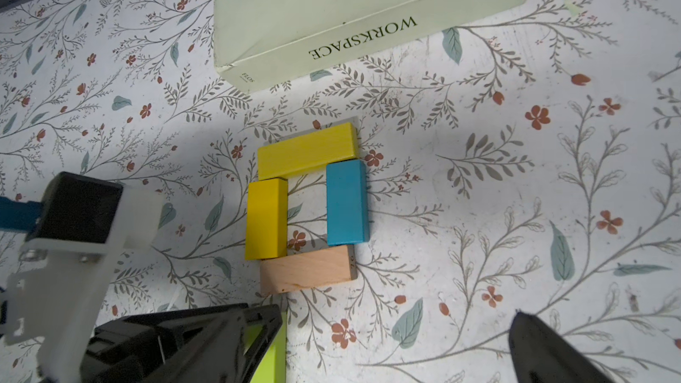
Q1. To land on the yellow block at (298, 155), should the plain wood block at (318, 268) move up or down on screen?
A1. Up.

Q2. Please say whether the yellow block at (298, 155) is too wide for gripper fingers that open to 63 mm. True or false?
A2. False.

